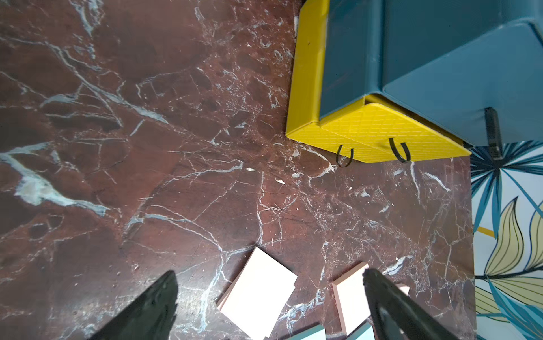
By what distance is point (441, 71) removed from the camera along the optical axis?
0.403ft

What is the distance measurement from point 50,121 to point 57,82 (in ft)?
0.12

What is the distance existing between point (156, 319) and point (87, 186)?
0.17 m

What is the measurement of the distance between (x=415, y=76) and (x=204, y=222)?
237 mm

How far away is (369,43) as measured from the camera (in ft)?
0.53

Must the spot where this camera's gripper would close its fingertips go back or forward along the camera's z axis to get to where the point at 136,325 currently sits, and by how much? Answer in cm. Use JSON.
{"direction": "back", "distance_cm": 2.9}

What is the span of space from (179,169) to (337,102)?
0.610 ft

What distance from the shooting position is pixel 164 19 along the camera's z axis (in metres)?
0.23

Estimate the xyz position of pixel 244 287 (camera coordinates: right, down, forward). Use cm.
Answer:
(-3.2, 13.6, 23.5)

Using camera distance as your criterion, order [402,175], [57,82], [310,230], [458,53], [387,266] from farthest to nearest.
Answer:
[402,175], [387,266], [310,230], [57,82], [458,53]

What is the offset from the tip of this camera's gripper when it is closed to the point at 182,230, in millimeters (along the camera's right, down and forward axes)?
(-101, 15, 122)

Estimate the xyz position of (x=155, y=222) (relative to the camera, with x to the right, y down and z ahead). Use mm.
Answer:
(-125, 54, 206)

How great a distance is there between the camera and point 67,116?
0.18 m

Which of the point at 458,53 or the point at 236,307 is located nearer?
the point at 458,53

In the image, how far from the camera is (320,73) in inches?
8.83

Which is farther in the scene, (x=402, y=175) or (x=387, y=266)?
(x=402, y=175)

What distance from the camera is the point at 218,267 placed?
0.761 feet

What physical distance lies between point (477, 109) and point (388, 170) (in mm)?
256

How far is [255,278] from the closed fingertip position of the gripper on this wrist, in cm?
16.8

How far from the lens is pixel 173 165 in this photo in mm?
219

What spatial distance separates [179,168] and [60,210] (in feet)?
0.35

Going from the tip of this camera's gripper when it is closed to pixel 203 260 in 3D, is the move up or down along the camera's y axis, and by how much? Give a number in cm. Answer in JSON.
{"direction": "down", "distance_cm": 5.0}

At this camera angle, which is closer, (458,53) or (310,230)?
(458,53)

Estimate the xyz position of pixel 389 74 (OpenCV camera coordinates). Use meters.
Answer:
(0.089, -0.066, 0.142)

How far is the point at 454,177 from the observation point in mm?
522

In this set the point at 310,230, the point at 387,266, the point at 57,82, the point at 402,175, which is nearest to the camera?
the point at 57,82

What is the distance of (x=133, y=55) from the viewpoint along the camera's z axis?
0.21m
